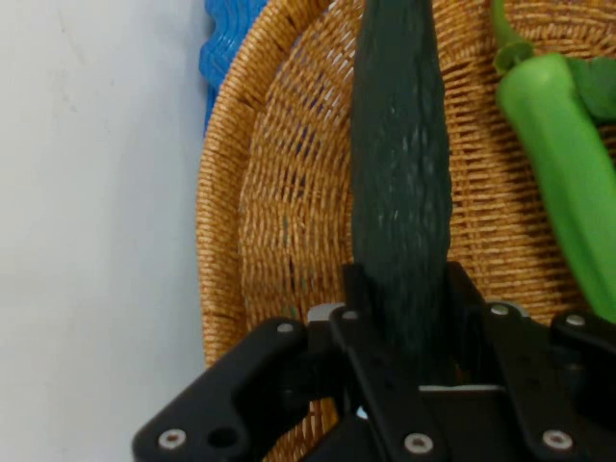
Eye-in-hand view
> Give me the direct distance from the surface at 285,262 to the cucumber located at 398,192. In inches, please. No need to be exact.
around 4 inches
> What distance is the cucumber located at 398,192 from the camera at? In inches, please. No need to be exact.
around 7 inches
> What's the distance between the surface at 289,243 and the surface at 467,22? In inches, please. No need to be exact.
around 5 inches
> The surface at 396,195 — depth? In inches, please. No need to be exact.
around 7 inches
